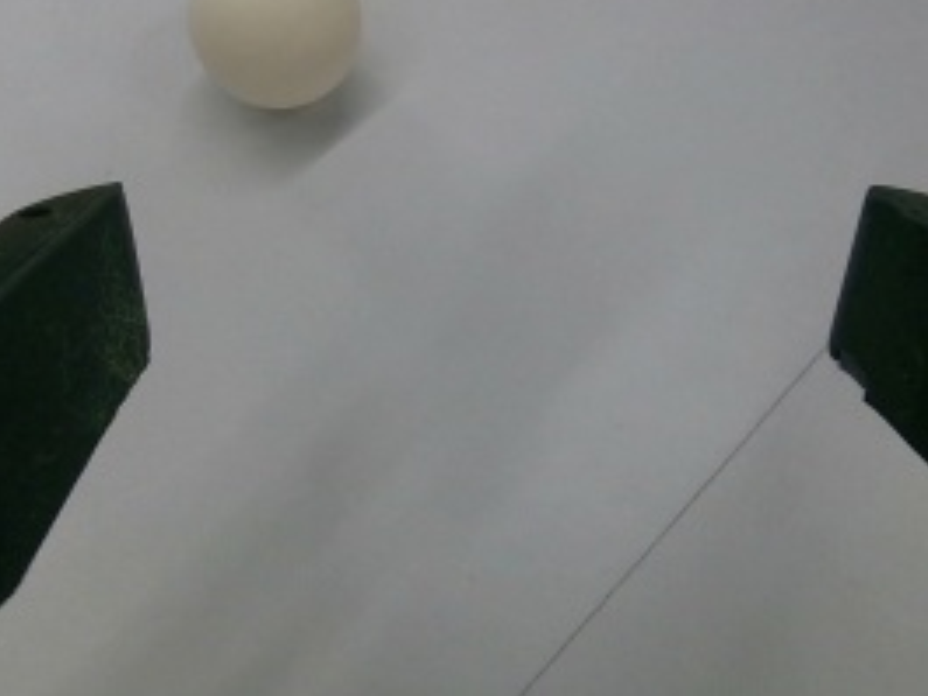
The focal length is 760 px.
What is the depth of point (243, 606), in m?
0.146
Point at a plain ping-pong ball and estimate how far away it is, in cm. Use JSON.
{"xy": [274, 12], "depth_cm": 16.2}
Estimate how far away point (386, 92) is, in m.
0.195
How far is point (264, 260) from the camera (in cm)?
17.5
